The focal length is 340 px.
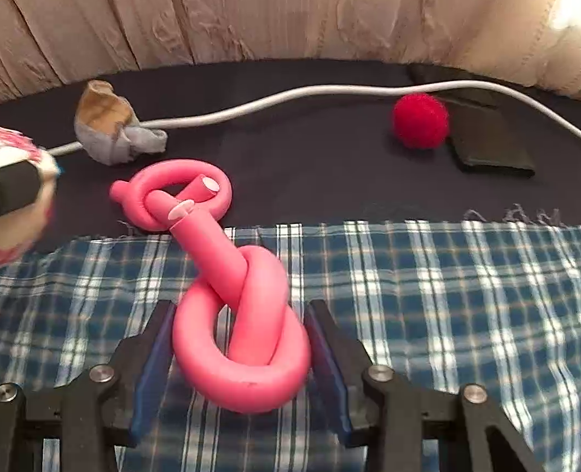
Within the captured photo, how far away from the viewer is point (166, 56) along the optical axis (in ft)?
1.043

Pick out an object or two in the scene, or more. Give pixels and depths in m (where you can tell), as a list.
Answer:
- white cable (302, 92)
- plaid cloth (465, 287): 0.163 m
- red pom-pom (420, 120): 0.211 m
- knotted pink foam roller (233, 287): 0.108 m

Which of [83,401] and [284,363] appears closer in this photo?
[83,401]

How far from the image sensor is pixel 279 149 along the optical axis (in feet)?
0.758

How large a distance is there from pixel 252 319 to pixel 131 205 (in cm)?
11.5

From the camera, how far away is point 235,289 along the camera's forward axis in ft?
0.355

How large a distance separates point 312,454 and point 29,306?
17.5cm

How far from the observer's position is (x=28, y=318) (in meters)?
0.148

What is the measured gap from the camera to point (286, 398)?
91 millimetres

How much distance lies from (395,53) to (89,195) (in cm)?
32.6

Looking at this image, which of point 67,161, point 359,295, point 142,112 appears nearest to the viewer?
point 359,295

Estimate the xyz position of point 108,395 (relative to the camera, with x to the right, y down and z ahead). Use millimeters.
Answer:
(-41, 38, 63)

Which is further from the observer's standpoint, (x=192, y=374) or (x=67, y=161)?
(x=67, y=161)

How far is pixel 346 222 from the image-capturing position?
191 mm

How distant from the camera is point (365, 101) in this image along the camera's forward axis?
26.8cm

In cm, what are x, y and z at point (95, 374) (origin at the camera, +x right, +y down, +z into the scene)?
(-4.6, 3.5, 6.7)

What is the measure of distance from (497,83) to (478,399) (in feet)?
1.219

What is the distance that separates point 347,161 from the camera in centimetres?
22.2
